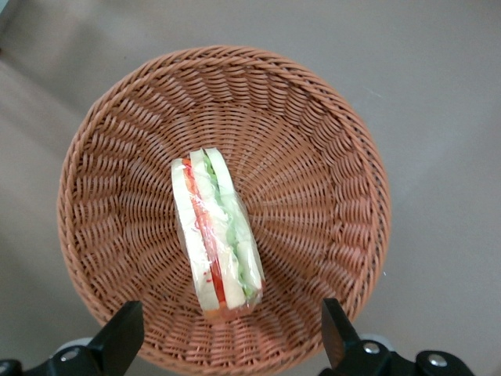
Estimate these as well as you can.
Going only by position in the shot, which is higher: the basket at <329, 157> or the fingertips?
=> The basket at <329, 157>
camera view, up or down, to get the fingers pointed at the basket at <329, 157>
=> up
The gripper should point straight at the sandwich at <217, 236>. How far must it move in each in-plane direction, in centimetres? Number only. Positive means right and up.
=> (-1.4, +0.9)
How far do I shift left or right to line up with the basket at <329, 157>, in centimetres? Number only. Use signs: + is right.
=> +8.7
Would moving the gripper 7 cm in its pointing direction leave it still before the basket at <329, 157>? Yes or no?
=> Yes
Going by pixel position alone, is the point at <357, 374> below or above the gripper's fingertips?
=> Below
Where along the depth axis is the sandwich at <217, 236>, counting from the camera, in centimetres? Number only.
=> 22.7
